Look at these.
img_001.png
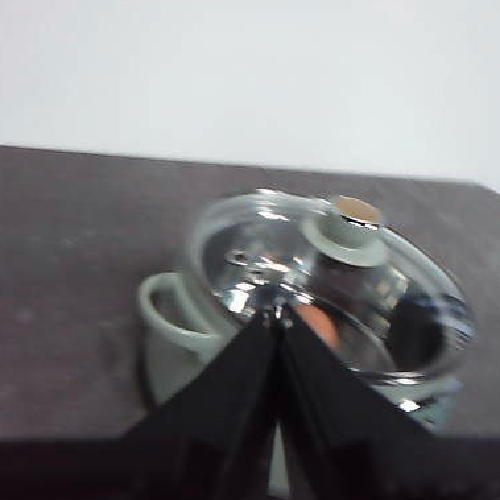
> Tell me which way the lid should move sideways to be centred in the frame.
left
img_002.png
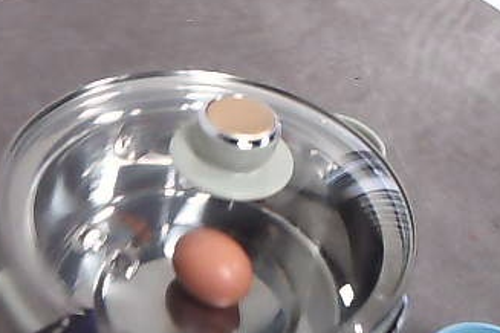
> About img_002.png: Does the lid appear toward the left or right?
left
